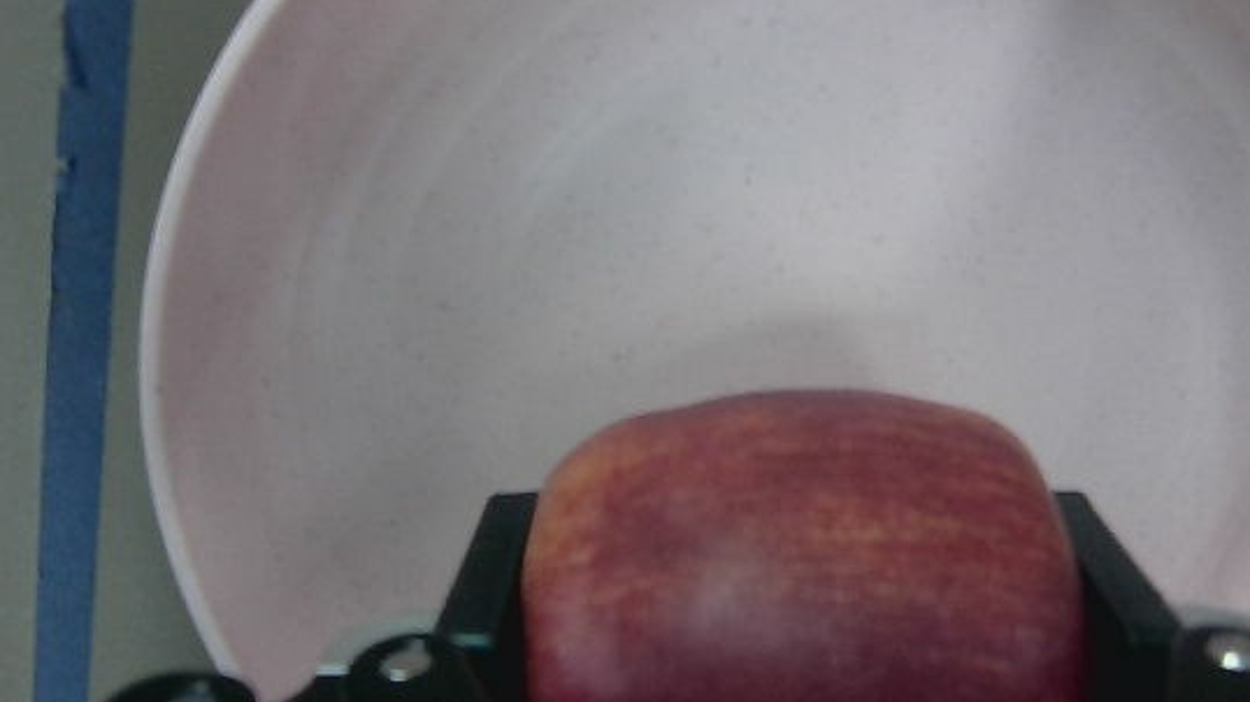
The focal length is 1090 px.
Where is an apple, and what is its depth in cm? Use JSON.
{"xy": [805, 626], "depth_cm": 11.3}
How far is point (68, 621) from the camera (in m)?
0.193
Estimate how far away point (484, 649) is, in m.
0.115
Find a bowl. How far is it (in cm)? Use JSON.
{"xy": [963, 68], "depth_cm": 15.9}
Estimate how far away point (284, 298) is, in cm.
15.9
